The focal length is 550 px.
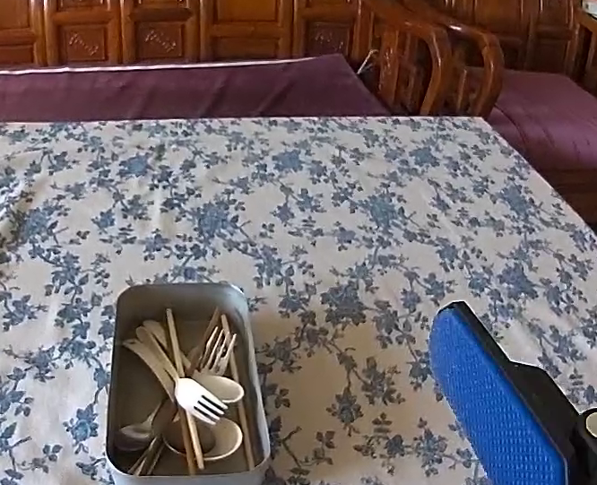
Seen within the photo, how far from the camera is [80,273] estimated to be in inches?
23.32

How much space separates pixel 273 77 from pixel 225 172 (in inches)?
26.90

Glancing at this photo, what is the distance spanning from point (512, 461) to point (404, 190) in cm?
73.6

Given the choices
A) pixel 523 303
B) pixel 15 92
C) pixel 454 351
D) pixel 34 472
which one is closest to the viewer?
pixel 454 351

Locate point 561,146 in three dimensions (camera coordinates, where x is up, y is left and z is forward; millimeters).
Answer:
(202, -632, 1194)

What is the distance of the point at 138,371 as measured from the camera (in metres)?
0.498

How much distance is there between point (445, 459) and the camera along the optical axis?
1.504 ft

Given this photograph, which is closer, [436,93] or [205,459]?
[205,459]

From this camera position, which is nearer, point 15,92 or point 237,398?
point 237,398

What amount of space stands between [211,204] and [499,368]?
25.63 inches

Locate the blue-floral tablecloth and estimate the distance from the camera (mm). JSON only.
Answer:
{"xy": [302, 229], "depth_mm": 706}

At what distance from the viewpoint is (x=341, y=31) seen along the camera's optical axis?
1.531 meters

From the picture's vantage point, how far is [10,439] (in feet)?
1.357

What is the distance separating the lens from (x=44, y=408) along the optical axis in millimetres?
447

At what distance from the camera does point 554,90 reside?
150.8 centimetres

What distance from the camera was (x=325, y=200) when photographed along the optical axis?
0.766 meters

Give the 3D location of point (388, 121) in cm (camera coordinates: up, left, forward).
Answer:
(21.6, -16.8, 98.6)

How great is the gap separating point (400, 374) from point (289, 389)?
0.369 ft
